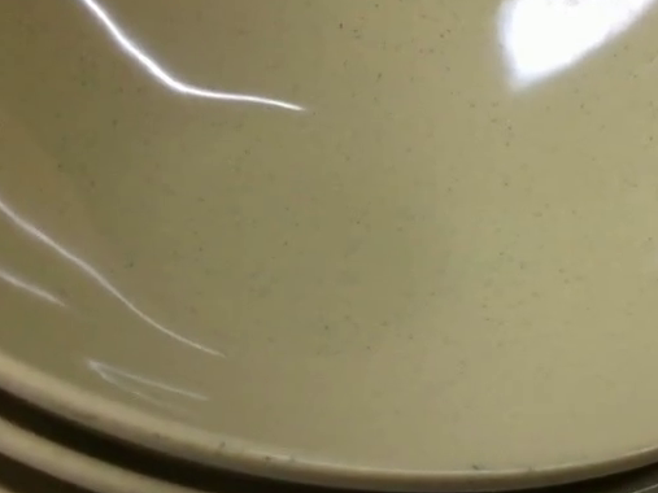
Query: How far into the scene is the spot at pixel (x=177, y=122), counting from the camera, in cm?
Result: approximately 29.7 cm
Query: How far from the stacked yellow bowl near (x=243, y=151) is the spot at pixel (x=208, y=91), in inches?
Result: approximately 0.7 in
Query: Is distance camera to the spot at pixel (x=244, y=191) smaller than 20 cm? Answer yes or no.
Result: no
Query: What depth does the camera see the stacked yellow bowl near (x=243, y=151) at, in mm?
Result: approximately 298 mm
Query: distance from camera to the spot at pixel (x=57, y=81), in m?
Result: approximately 0.283 m
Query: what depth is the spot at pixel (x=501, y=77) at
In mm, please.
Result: approximately 303 mm
